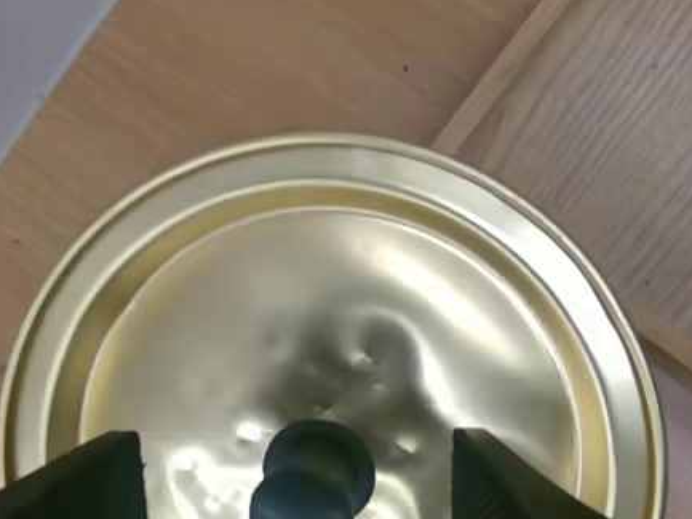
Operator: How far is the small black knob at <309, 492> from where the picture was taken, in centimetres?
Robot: Roughly 11.9cm.
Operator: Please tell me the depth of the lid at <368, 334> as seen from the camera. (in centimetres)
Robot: Roughly 14.6cm.
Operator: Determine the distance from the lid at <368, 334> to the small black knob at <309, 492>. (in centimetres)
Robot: Roughly 4.1cm.
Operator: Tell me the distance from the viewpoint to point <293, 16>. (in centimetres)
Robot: Roughly 24.9cm.
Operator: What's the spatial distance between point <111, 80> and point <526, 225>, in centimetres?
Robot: Roughly 19.2cm.
